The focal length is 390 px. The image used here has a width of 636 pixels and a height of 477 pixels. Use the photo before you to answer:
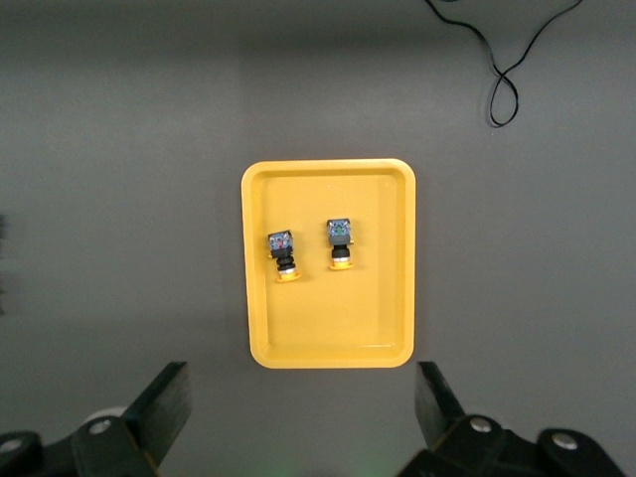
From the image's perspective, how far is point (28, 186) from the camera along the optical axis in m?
0.63

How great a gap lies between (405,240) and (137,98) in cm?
47.9

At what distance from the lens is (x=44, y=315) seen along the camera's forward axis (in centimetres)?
66.5

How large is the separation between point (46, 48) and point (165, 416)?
2.317ft

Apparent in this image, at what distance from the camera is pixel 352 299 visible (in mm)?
639

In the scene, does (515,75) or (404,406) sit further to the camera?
(404,406)

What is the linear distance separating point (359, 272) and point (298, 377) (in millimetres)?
212

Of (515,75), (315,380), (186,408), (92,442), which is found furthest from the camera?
(315,380)

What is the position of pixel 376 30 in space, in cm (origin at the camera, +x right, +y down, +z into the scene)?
(8.4, -31.8, 57.9)

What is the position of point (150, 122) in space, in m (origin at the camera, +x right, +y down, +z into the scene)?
(-0.272, -0.187, 0.611)

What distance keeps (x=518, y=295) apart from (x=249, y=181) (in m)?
0.47

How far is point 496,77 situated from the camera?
58.2 cm

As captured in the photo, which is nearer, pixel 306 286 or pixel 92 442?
pixel 92 442

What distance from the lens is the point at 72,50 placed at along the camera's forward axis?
1.966 ft

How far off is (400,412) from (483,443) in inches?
24.77

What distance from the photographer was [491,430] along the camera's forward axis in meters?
0.10

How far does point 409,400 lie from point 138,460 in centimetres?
65.1

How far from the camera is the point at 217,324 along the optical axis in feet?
2.15

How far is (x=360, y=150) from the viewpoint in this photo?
605 mm

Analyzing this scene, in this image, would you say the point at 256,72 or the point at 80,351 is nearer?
the point at 256,72

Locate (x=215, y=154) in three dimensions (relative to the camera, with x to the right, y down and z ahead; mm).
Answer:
(-169, -137, 614)

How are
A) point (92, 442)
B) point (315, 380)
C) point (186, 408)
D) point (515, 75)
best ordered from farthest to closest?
point (315, 380), point (515, 75), point (186, 408), point (92, 442)

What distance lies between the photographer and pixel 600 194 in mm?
600
